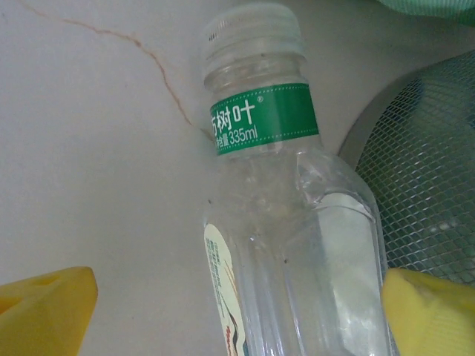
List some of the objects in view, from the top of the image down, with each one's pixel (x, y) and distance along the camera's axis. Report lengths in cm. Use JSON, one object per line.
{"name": "metal mesh basket", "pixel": [417, 160], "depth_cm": 11.7}
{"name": "clear plastic bottle", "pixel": [295, 246], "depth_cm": 9.4}

